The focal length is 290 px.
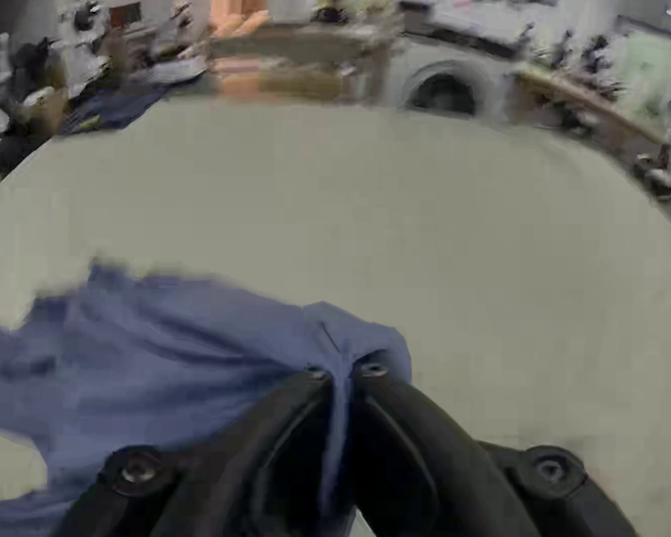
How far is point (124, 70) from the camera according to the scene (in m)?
2.552

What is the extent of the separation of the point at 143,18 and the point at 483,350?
6.286 metres

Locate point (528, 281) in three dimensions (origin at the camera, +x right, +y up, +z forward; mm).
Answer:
(258, -27, 335)

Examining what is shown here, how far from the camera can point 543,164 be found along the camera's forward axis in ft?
1.928

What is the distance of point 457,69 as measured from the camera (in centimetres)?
91.6

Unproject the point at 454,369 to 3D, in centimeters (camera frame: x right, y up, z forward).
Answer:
(11.3, -10.1, 25.7)

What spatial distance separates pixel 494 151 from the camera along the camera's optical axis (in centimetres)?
60.0

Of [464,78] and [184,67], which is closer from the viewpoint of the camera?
[464,78]

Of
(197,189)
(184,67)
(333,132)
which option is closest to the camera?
(197,189)

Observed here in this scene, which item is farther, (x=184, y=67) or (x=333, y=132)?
(x=184, y=67)

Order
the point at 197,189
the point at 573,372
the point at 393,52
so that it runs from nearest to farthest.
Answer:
1. the point at 573,372
2. the point at 197,189
3. the point at 393,52

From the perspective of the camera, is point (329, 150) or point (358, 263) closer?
point (358, 263)

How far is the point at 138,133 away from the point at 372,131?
0.557m

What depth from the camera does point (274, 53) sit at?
981mm

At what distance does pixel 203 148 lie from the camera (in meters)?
0.487

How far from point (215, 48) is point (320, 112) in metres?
0.786

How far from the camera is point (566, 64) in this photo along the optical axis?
2.833 m

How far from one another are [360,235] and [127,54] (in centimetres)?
434.5

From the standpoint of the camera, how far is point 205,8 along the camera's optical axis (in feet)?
11.772

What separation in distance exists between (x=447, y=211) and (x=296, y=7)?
589.5 cm

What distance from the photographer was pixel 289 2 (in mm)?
3748

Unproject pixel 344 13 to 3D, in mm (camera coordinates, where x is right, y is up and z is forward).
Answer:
(66, 2063, 1723)

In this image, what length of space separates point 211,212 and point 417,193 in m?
0.315
